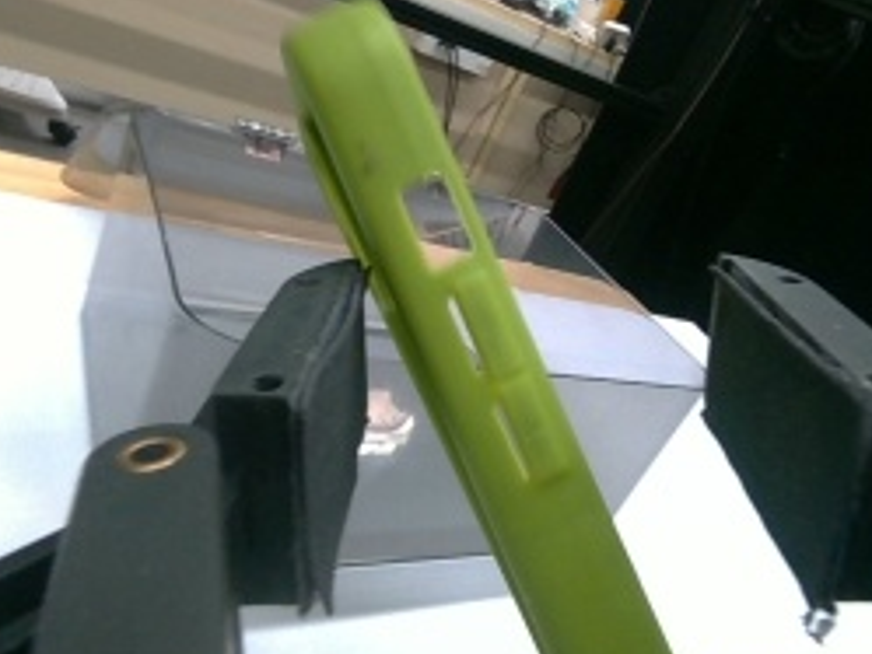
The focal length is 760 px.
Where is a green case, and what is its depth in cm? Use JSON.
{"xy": [372, 131], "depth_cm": 9.0}
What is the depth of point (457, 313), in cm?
8.8
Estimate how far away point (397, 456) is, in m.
0.256
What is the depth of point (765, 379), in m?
0.093
